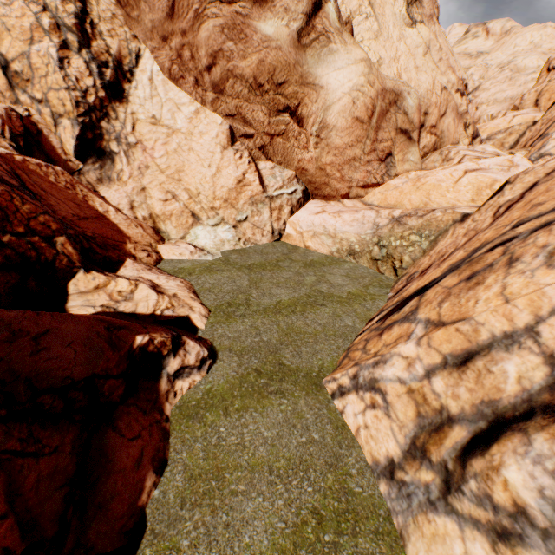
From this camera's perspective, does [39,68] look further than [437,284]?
Yes

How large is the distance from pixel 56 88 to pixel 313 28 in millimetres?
12142

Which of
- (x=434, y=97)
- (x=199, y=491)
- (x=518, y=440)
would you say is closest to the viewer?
(x=518, y=440)

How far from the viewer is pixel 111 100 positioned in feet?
43.5

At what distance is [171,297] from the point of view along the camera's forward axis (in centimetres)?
888

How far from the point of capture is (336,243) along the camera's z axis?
1382 cm

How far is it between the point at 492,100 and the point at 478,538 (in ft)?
181

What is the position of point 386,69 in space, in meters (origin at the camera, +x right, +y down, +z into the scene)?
(6.81, -13.00, 17.38)

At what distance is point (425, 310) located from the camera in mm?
6129

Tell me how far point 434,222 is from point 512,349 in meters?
7.94

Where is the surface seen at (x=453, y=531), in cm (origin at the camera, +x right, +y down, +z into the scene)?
(248, 357, 390)

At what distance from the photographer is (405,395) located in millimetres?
5195

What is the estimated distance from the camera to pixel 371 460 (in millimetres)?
5320

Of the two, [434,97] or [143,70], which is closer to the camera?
[143,70]

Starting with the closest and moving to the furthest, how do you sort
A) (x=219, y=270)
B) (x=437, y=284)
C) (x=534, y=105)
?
(x=437, y=284)
(x=219, y=270)
(x=534, y=105)

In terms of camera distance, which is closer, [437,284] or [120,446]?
[120,446]

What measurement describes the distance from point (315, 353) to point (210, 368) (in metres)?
2.92

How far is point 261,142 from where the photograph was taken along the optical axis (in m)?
15.1

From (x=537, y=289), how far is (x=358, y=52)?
15023mm

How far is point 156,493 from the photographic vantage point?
14.7ft

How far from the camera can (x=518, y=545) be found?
126 inches

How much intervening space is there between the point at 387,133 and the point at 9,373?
1858cm

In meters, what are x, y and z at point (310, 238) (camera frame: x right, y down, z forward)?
(1.69, -2.05, 14.45)
